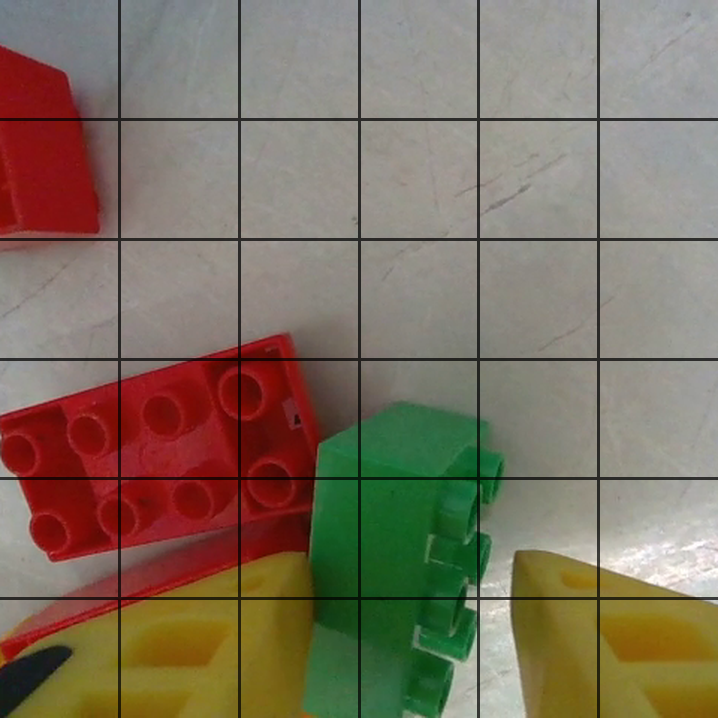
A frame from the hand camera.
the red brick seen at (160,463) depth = 11 centimetres
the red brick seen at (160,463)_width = 3 centimetres
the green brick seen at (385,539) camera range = 9 centimetres
